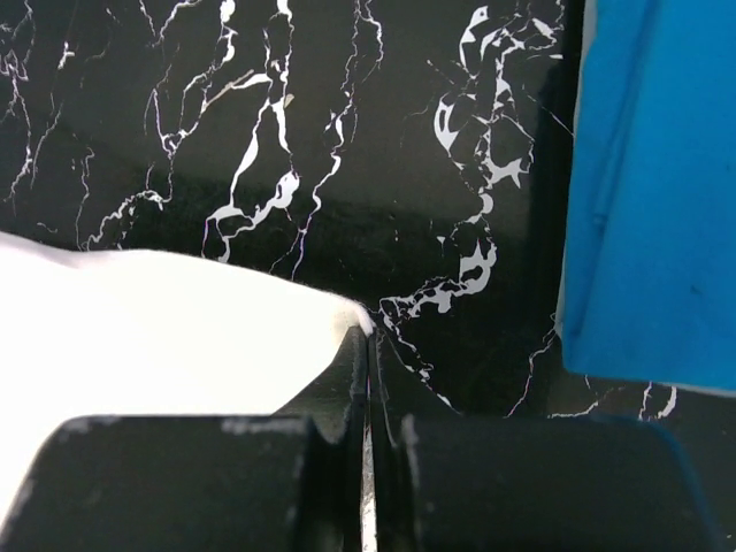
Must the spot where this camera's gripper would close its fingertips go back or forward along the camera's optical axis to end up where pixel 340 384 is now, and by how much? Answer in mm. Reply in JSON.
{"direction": "back", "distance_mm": 53}

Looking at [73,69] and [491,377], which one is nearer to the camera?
[491,377]

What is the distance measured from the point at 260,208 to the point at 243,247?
0.074 ft

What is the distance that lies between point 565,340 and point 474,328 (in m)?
0.07

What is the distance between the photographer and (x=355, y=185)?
232 mm

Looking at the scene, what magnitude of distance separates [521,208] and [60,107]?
0.27 meters

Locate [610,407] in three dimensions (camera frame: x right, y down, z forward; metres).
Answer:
(0.111, 0.059, 0.208)

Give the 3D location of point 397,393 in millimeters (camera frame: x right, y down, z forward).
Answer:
(5, 23, 92)

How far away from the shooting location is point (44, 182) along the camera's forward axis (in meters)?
0.26

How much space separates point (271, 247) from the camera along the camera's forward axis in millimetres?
235

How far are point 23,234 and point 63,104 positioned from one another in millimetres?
79

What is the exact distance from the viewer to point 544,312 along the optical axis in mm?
215

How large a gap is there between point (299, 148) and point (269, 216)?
3.9 centimetres

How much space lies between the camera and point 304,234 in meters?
0.23

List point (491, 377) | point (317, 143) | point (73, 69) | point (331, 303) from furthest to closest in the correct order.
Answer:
point (73, 69), point (317, 143), point (491, 377), point (331, 303)

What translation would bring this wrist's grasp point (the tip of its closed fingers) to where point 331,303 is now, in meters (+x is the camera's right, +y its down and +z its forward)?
(-0.016, -0.010, 0.044)

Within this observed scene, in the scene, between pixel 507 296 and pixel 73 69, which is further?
pixel 73 69

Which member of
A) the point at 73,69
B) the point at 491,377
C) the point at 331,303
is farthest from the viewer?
the point at 73,69

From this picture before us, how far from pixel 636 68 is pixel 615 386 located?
5.36 inches

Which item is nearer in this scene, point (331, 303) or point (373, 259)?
point (331, 303)

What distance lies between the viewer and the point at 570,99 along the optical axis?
22.2cm

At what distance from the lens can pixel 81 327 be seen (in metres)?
0.23

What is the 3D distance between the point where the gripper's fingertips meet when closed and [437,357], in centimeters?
8.0

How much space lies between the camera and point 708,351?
0.444ft

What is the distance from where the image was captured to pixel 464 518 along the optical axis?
30 millimetres

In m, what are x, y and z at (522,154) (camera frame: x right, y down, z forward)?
(0.074, -0.063, 0.223)

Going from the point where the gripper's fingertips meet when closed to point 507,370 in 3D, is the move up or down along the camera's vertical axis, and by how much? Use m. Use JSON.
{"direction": "down", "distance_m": 0.024}
